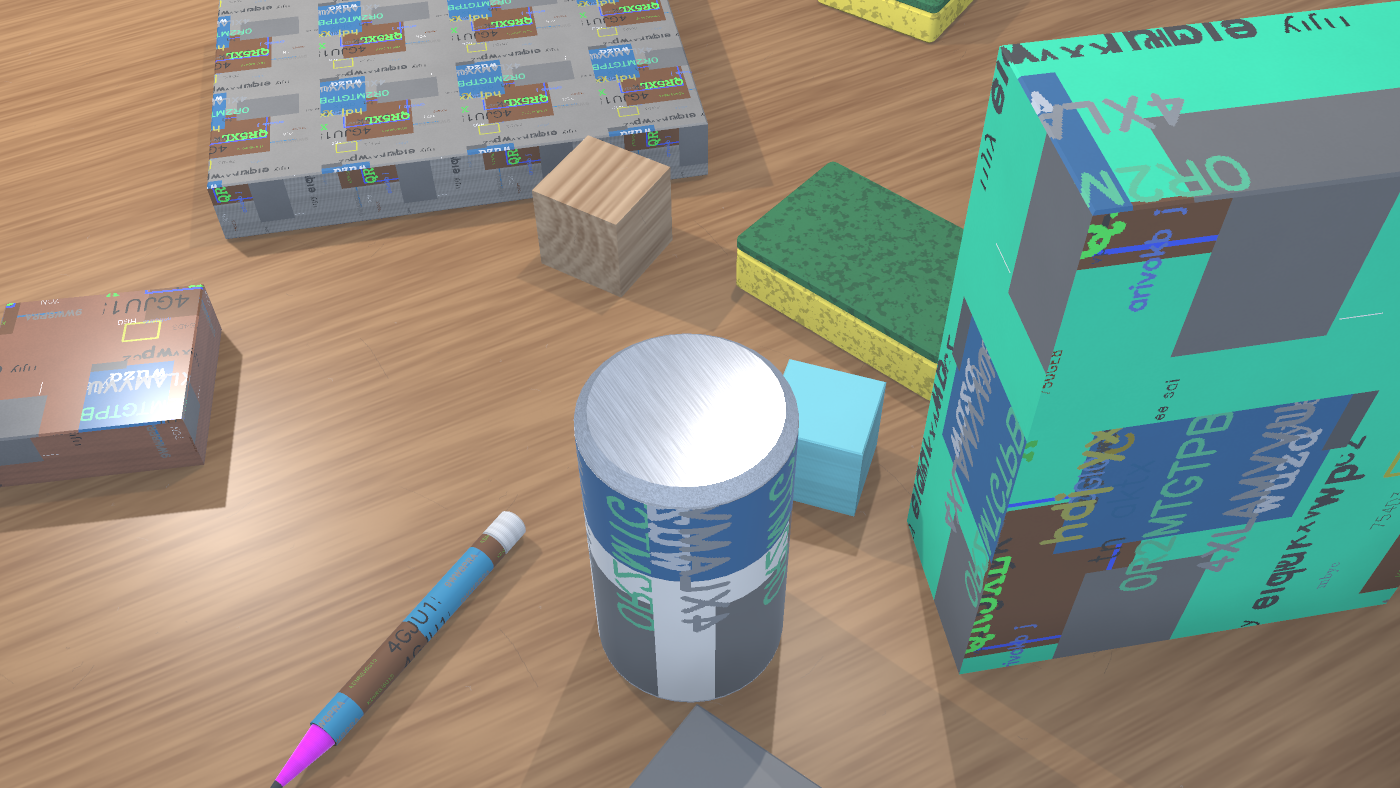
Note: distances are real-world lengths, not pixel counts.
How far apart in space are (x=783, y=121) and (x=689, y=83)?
58 mm

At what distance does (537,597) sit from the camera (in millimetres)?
488

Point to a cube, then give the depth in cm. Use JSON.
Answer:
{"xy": [603, 215], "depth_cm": 55.9}

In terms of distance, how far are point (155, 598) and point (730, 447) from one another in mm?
243

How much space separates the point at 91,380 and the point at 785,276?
0.28 meters

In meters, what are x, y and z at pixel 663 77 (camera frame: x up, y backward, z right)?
(0.152, -0.639, -0.018)

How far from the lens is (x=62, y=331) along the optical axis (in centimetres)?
53.6

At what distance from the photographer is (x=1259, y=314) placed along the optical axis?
0.34 meters

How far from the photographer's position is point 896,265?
1.829 ft

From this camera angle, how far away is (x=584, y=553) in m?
0.50

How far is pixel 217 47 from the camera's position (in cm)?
65.7

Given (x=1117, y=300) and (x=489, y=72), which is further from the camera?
(x=489, y=72)

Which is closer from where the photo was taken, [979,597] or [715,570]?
[715,570]

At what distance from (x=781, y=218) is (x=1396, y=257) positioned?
0.929 ft

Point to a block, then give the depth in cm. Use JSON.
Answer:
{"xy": [834, 434], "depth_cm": 48.6}

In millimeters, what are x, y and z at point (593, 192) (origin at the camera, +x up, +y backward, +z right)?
(86, -568, -45)

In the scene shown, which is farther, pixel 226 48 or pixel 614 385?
pixel 226 48

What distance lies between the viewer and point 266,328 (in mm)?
576

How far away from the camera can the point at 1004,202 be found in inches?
14.09
